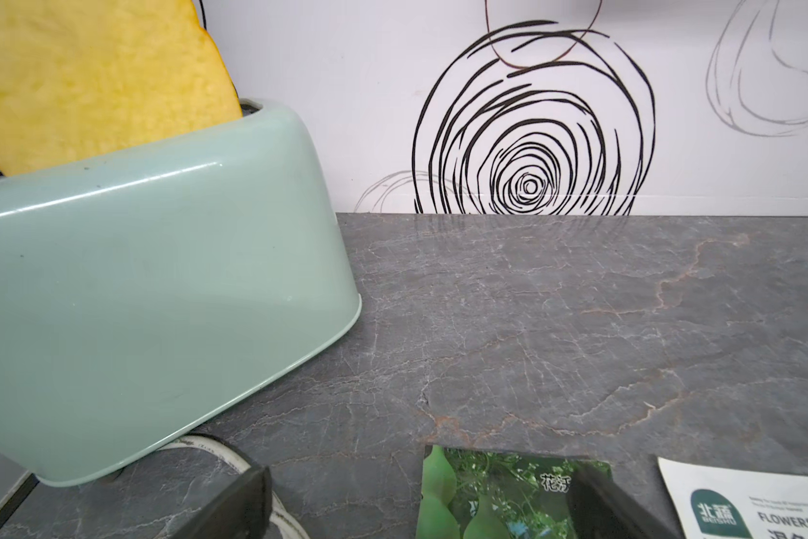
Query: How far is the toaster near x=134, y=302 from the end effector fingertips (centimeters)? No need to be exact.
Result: 17
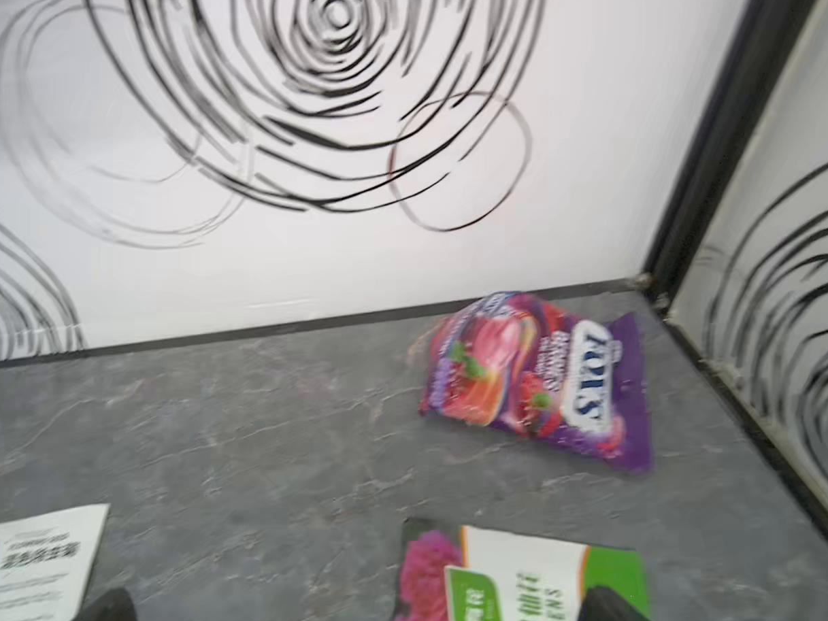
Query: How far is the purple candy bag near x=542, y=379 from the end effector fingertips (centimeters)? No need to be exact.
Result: 29
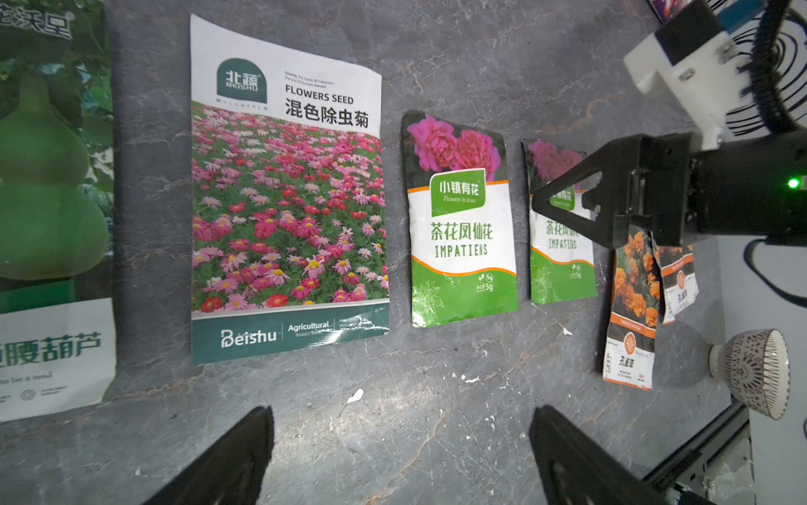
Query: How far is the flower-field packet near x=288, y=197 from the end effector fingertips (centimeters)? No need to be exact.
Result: 13
